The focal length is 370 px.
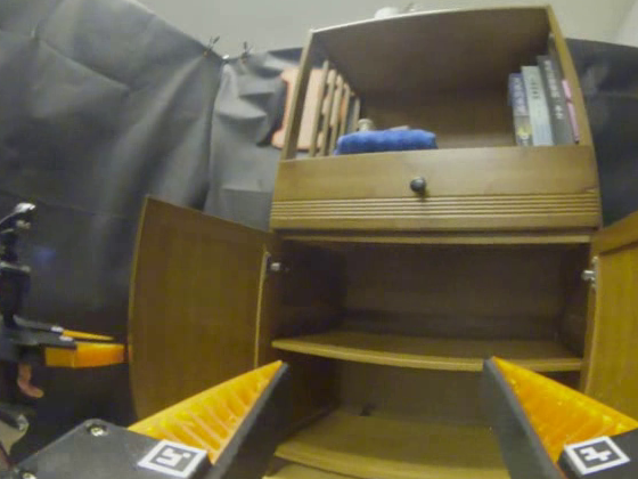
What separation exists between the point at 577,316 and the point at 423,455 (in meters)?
0.385

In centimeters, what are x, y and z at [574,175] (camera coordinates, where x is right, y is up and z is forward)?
(35.4, 9.9, 40.5)

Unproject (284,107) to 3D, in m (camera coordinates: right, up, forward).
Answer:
(-0.124, 0.469, 1.081)

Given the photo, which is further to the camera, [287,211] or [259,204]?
[259,204]

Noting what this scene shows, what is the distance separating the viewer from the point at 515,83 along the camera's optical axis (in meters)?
0.586

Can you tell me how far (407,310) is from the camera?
83.0 centimetres

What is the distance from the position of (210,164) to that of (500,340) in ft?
3.052

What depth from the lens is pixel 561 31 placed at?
0.468 m

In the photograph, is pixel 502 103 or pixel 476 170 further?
pixel 502 103

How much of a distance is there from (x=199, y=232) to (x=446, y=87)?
81.3 centimetres

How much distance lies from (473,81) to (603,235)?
0.694 meters

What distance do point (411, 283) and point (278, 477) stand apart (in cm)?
57.7

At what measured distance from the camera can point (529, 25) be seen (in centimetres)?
56.0

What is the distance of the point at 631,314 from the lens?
25.3 cm

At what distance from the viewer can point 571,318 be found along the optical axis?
1.671 feet

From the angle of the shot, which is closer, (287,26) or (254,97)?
(254,97)

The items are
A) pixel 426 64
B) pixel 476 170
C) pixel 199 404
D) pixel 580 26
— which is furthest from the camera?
pixel 580 26

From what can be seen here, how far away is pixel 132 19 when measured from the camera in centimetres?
72.7

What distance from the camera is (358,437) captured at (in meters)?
0.627

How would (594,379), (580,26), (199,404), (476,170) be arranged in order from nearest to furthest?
(199,404) → (594,379) → (476,170) → (580,26)

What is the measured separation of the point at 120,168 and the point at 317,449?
788mm

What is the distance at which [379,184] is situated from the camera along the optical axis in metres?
0.550

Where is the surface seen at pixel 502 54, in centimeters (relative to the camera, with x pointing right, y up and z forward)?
(42.8, 51.1, 68.3)
